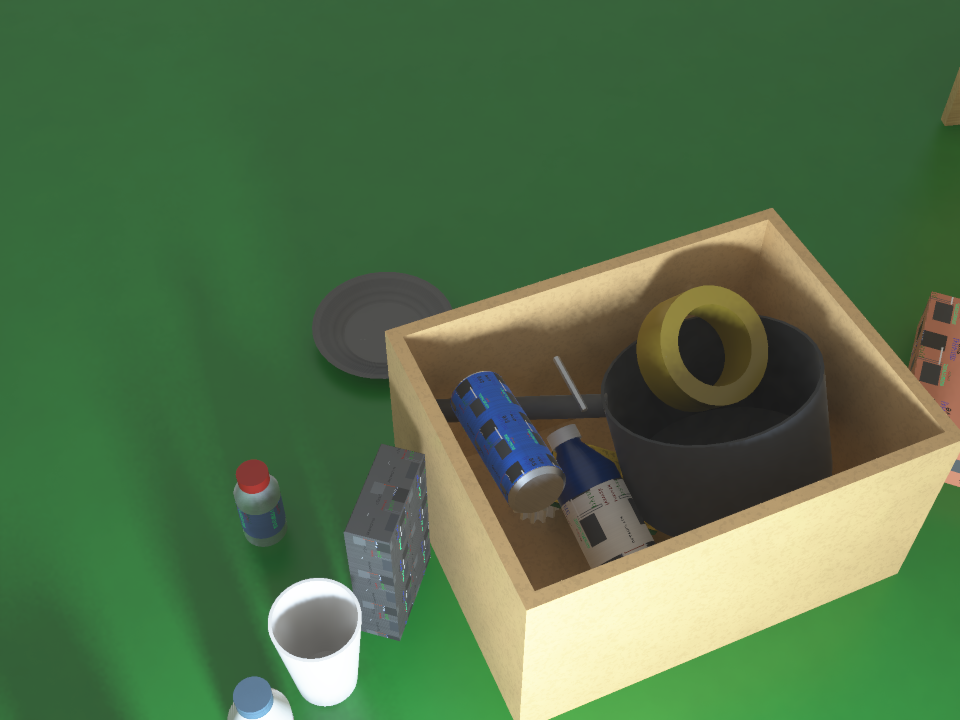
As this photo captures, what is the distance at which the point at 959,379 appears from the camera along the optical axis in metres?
1.266

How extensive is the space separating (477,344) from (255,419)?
29.7 cm

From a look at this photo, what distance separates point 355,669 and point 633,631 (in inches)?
9.70

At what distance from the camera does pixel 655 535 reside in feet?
3.979

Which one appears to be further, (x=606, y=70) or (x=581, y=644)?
(x=606, y=70)

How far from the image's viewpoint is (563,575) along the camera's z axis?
3.885 ft

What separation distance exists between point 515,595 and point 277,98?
36.79 inches

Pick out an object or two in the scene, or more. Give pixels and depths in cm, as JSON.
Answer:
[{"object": "pot", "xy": [712, 471], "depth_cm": 105.1}]

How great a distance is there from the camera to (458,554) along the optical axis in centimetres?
109.6

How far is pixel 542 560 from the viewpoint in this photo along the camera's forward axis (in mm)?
1195

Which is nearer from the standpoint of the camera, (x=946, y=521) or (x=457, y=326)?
(x=457, y=326)

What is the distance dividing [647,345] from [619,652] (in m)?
0.276

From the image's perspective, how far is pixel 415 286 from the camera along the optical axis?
1.409 meters

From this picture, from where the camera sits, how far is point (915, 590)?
1.178 meters

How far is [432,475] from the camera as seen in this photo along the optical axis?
3.593ft

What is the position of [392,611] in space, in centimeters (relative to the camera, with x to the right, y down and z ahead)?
(-7.8, 22.4, 110.1)

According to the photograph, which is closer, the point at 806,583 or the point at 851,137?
the point at 806,583

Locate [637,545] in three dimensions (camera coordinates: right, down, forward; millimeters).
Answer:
(140, 165, 1098)
